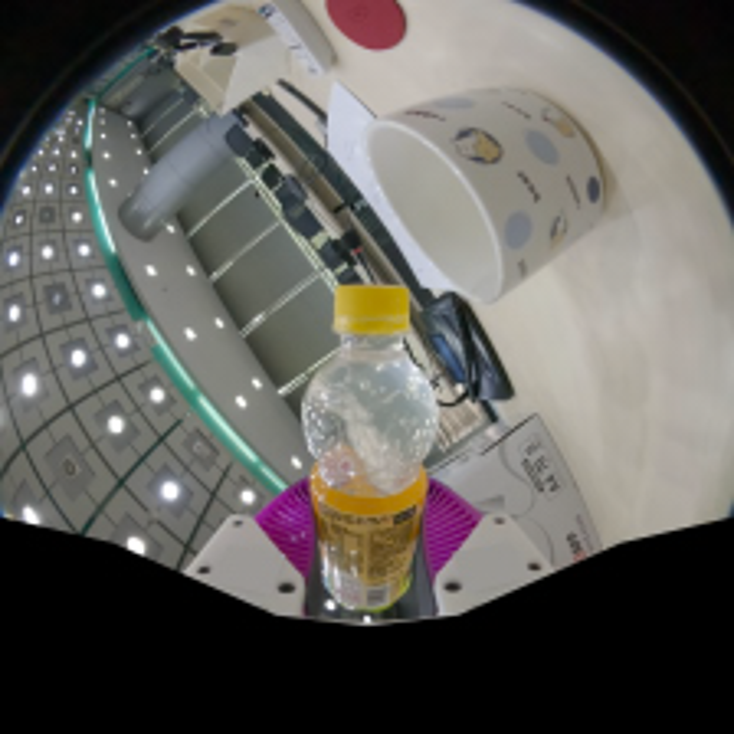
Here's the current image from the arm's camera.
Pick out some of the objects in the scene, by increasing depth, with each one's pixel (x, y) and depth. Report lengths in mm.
white patterned cup: [486, 188], 62 mm
white paper sheet: [348, 135], 274 mm
white printed box: [522, 476], 346 mm

